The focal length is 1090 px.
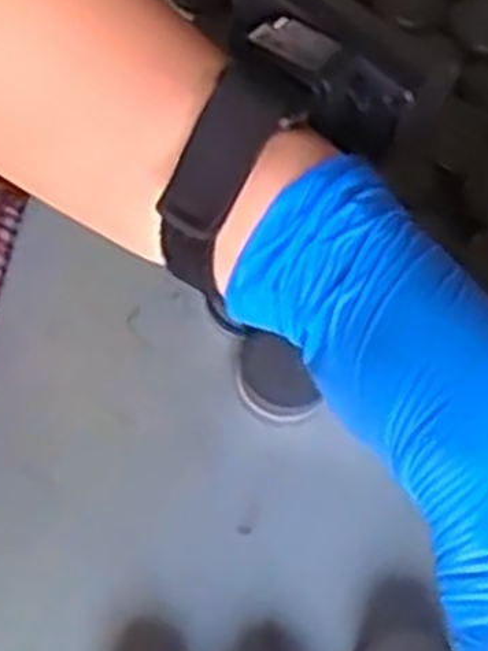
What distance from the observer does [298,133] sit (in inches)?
12.71

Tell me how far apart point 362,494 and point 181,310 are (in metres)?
0.098

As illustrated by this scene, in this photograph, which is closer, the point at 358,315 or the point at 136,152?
the point at 358,315

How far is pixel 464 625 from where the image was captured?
27.0 centimetres

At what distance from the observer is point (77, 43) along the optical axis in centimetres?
34.5

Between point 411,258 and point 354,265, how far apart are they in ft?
0.050

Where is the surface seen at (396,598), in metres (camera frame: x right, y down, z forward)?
(0.051, 0.091, 0.360)

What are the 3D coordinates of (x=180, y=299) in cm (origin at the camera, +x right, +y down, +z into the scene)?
(-2.4, -0.9, 41.7)

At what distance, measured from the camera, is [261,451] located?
389mm

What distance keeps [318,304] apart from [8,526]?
0.131 m

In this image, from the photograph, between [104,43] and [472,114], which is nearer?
[104,43]

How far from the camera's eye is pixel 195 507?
1.224ft

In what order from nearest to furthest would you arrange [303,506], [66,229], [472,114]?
[303,506], [66,229], [472,114]

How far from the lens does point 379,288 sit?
296mm

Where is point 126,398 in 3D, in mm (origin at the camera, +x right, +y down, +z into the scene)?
(-42, 26, 391)

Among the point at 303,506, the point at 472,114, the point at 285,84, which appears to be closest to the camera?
the point at 285,84

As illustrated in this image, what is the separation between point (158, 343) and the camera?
1.332 ft

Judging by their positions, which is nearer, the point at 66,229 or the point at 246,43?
the point at 246,43

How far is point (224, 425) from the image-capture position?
392 mm

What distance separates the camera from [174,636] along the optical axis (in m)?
0.346

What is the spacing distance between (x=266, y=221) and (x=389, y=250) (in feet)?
0.122

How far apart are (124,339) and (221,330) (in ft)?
0.120

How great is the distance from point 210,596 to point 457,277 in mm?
135
